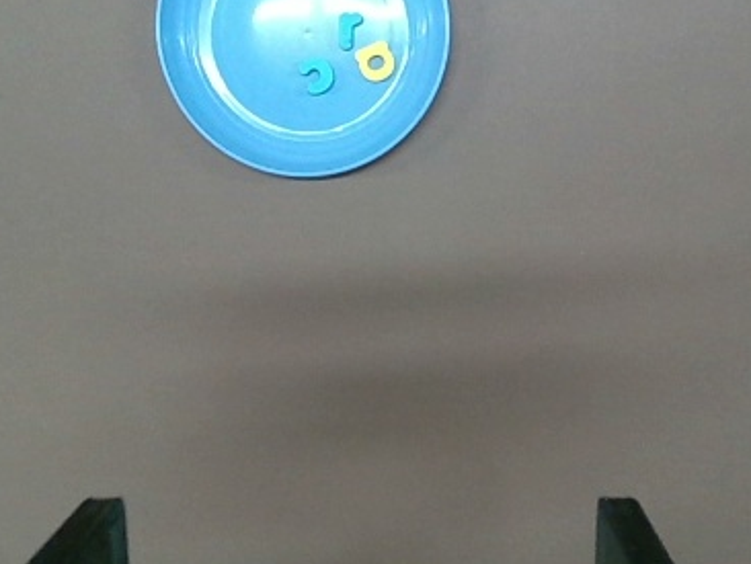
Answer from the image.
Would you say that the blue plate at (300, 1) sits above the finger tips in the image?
yes
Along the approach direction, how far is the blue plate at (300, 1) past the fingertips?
0.397 meters
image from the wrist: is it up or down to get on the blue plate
up
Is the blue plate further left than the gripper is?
yes
